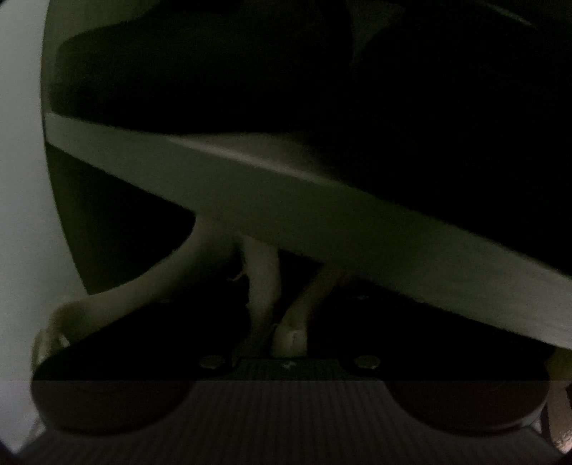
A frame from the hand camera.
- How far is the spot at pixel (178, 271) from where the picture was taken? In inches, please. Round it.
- The spot at pixel (178, 271) sits about 4in away.
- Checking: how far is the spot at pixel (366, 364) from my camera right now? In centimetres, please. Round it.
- It's about 5cm away.
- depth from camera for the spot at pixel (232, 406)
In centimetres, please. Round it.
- The camera is 4cm from the spot at pixel (232, 406).
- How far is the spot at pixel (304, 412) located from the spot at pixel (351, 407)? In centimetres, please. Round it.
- About 1cm, straight-line.
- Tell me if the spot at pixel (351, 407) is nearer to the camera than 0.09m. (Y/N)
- Y
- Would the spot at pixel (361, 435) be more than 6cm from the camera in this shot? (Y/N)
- N
